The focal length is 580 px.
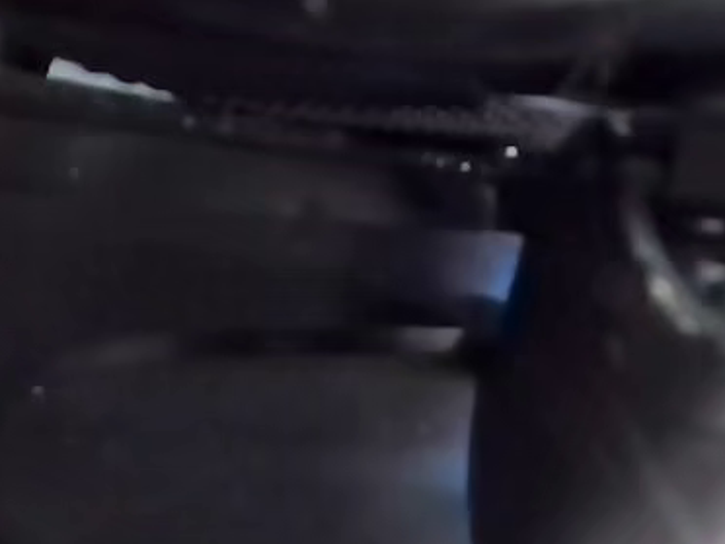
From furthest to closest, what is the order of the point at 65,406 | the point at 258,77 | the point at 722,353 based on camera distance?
the point at 65,406
the point at 258,77
the point at 722,353

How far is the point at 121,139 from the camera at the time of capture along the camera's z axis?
0.072m

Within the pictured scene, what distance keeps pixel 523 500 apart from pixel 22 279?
0.223 feet

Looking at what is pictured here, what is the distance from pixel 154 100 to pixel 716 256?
60 millimetres

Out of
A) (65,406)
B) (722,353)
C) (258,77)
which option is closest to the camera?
(722,353)

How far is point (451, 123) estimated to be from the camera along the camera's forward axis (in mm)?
61

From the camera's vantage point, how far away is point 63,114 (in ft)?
0.233

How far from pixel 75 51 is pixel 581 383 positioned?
0.199 ft

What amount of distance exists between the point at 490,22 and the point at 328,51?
14 millimetres

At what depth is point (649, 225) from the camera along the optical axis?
44mm

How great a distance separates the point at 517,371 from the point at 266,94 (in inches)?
1.56

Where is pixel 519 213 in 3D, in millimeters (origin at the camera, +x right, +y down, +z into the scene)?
(17, -6, 63)

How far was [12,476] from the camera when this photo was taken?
8.8 centimetres

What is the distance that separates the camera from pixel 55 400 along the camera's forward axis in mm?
86

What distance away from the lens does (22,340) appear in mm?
84

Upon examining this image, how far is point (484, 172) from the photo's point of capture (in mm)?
70

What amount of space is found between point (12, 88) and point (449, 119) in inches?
1.92

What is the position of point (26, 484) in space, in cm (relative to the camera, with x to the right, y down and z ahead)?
(-4.7, 3.0, 8.8)

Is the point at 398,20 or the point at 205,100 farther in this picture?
the point at 205,100

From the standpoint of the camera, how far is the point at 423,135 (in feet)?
0.215

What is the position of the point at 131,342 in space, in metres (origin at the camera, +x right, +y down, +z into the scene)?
(-0.031, 0.010, 0.084)

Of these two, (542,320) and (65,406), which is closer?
(542,320)

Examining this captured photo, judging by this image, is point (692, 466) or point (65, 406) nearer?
point (692, 466)
